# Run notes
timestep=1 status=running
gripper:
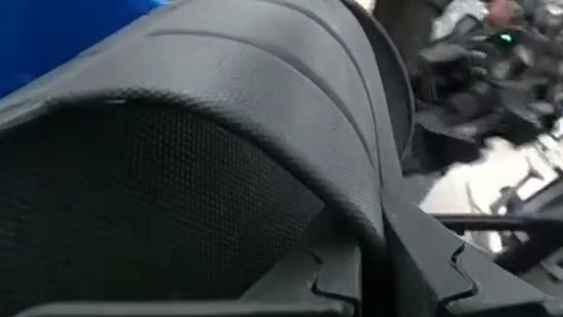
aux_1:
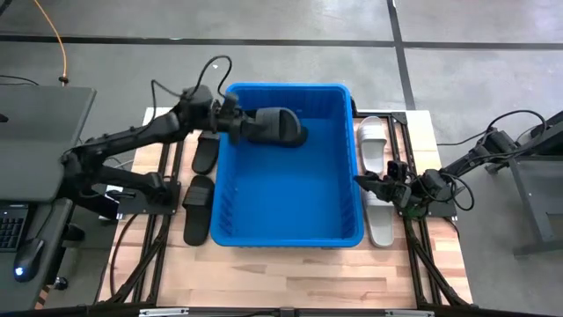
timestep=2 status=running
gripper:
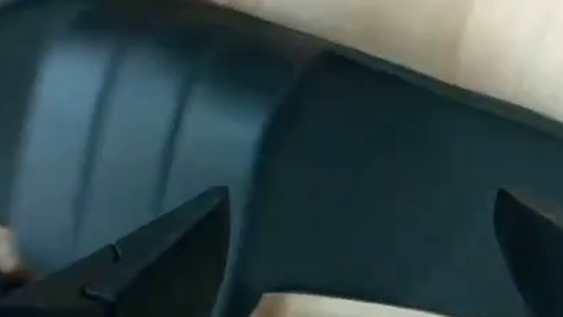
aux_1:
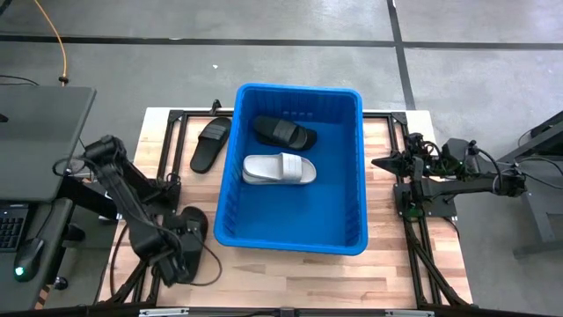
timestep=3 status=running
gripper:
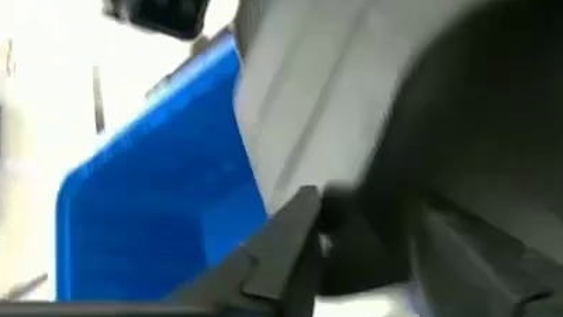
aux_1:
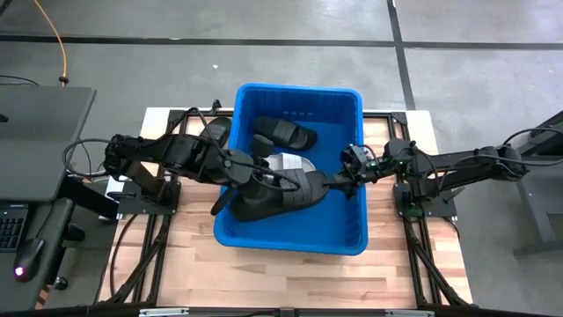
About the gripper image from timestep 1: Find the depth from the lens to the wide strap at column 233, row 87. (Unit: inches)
3.2 in
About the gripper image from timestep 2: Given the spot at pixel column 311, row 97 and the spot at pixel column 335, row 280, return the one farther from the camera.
The spot at pixel column 335, row 280
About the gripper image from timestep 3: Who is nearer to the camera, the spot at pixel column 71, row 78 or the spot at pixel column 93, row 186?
The spot at pixel column 93, row 186
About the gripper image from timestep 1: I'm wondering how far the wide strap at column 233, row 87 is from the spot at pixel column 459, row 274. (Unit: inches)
1.9 in
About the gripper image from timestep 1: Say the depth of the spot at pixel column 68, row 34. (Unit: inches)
15.3 in
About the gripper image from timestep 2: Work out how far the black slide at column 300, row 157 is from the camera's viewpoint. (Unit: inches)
6.1 in
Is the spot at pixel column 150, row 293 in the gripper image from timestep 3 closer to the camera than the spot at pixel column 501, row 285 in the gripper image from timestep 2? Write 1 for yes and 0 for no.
0
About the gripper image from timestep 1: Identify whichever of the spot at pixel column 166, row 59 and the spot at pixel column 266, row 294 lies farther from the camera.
The spot at pixel column 166, row 59
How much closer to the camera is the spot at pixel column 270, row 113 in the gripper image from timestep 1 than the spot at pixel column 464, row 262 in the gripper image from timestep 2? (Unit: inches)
3.6 in
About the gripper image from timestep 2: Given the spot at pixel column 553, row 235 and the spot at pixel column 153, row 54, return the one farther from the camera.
The spot at pixel column 153, row 54
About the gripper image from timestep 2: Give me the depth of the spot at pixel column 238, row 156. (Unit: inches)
5.6 in
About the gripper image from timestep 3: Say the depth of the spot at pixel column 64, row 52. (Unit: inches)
121.3 in
